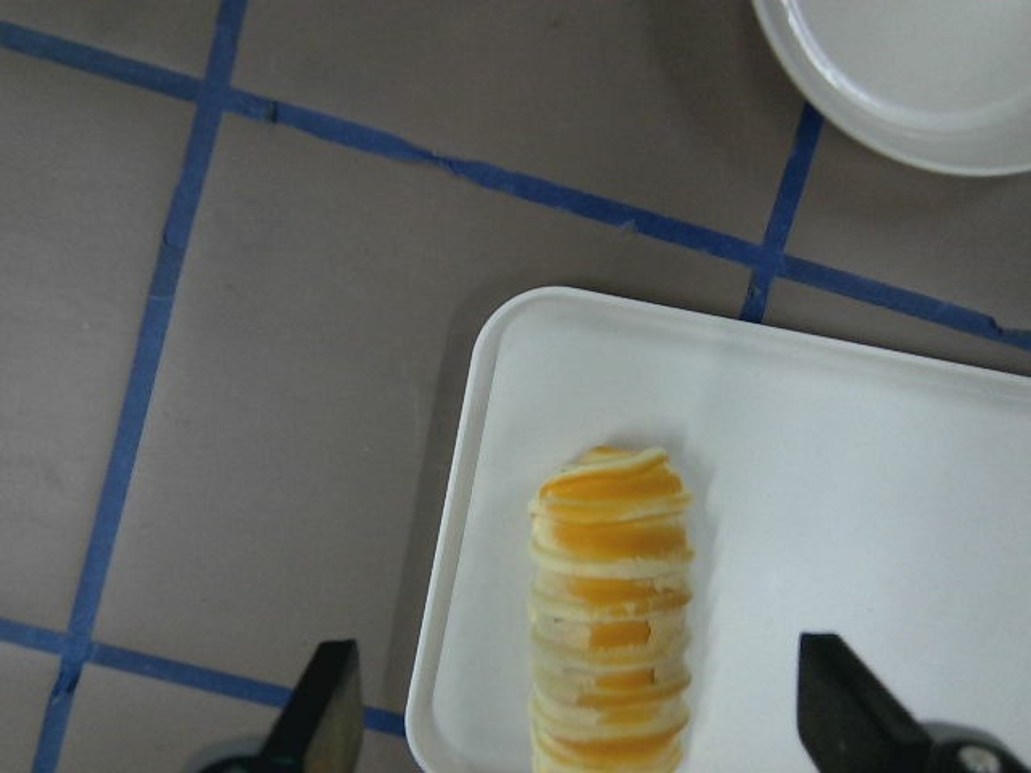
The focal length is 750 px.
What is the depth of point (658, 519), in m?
0.290
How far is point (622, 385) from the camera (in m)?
0.316
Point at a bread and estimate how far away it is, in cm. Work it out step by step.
Pixel: (609, 548)
Opposite edges: (530, 609), (683, 609)
Apparent size = 683 − 530 = 153 px
Actual size ≈ 6.0 cm
Distance from the camera = focal length × actual size / apparent size = 750 × 6.0 / 153 = 29.4 cm
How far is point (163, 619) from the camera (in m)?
0.321
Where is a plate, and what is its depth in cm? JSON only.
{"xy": [857, 474], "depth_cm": 32.7}
